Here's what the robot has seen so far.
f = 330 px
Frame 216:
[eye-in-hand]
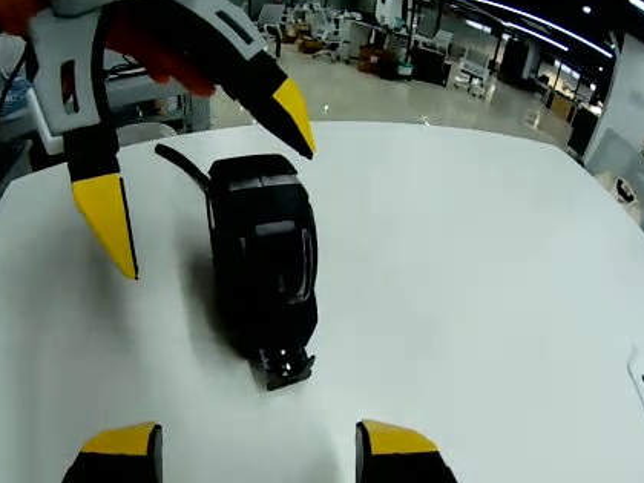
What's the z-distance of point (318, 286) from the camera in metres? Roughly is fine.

0.21 meters

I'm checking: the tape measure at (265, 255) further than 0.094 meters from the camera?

Yep

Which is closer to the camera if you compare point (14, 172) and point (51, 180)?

Point (51, 180)

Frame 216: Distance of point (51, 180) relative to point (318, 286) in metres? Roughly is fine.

0.31 meters

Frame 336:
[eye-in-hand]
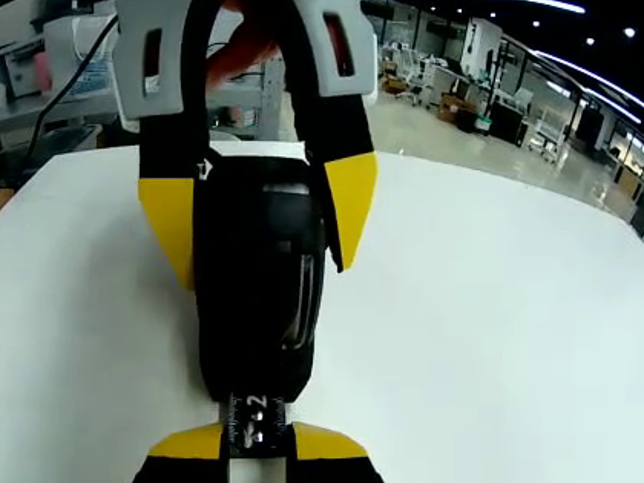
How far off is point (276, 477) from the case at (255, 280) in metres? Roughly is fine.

0.08 meters

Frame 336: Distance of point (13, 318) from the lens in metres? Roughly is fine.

0.12 meters

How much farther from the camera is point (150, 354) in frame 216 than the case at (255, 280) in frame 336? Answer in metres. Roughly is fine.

0.05 meters

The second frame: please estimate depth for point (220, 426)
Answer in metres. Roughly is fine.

0.09 meters

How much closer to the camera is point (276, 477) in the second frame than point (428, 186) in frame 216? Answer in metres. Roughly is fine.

0.23 meters

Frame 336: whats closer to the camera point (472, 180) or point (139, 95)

Point (139, 95)

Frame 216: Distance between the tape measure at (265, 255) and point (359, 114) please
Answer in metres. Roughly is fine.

3.02 meters

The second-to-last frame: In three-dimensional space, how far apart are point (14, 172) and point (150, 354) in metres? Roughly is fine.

1.26 meters

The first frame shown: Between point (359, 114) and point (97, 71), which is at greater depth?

Point (359, 114)

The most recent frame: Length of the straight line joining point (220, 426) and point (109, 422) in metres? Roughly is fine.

0.06 meters

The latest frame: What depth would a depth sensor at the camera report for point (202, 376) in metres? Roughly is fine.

0.12 meters

